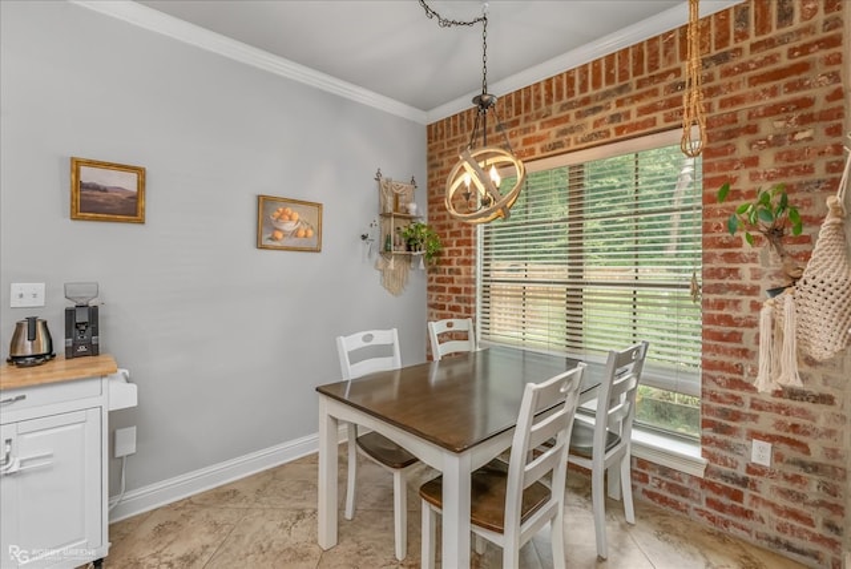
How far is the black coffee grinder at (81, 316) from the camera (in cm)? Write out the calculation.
Endpoints: (81, 282), (82, 357)
Physical span ≈ 35.0 cm
Span in pixels = sqrt((82 - 81)^2 + (357 - 282)^2) = 75 px
Focal length ≈ 400 px
Distance = focal length * physical span / span in pixels = 400 * 35.0 / 75 = 186.7 cm
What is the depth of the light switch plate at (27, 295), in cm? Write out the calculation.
Endpoints: (10, 295), (45, 295)
Physical span ≈ 16.2 cm
Span in pixels = 45 - 10 = 35 px
Distance = focal length * physical span / span in pixels = 400 * 16.2 / 35 = 185.1 cm
